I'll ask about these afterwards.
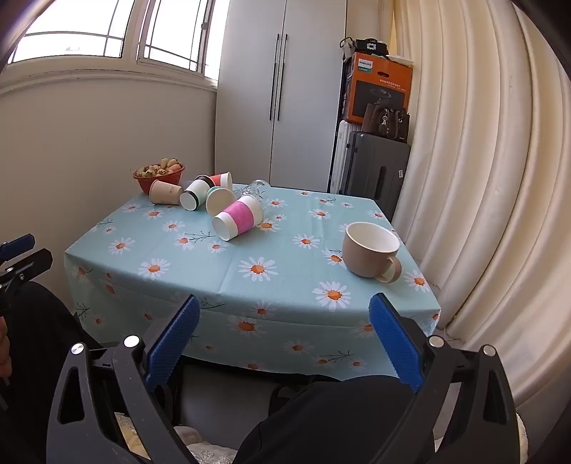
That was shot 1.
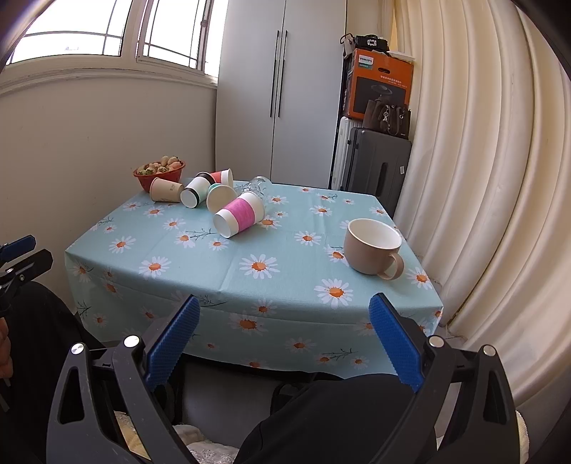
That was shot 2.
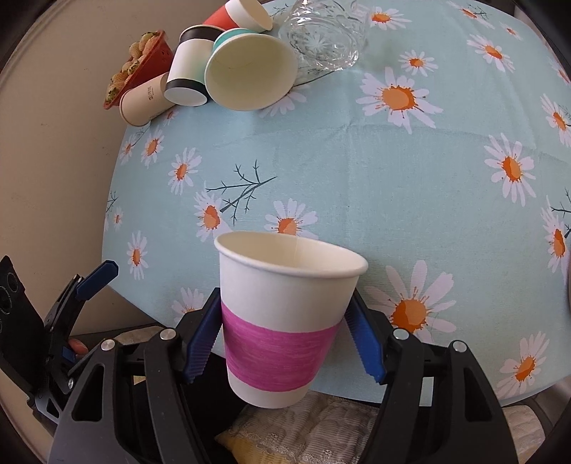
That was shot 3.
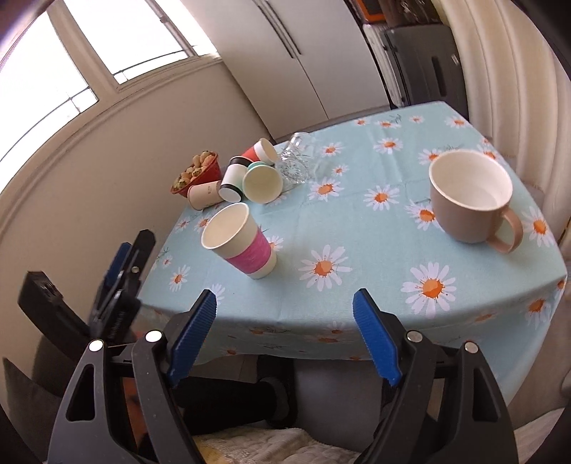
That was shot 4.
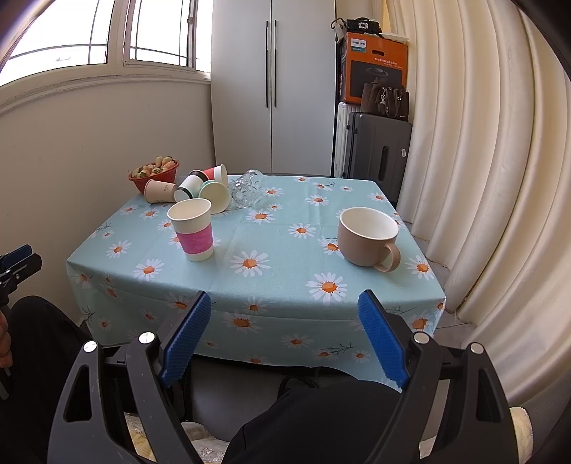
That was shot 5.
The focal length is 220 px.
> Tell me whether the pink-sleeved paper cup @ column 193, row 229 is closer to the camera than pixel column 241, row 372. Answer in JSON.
{"result": true}
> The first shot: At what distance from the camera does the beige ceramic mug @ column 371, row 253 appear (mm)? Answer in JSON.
{"result_mm": 320}
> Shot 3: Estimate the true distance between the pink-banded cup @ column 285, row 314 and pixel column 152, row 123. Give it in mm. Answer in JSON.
{"result_mm": 349}
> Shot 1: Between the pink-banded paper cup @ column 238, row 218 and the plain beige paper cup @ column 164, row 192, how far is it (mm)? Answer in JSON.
{"result_mm": 273}
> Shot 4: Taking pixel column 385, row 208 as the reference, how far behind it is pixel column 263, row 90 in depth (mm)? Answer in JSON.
{"result_mm": 1122}
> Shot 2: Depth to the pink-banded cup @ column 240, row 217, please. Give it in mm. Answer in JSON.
{"result_mm": 415}
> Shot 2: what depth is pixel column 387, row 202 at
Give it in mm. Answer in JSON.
{"result_mm": 1314}
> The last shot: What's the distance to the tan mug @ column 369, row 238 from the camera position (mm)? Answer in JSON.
{"result_mm": 295}
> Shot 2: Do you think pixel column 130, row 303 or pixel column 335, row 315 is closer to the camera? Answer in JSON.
{"result": "pixel column 335, row 315"}
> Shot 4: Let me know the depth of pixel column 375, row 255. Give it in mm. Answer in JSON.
{"result_mm": 240}
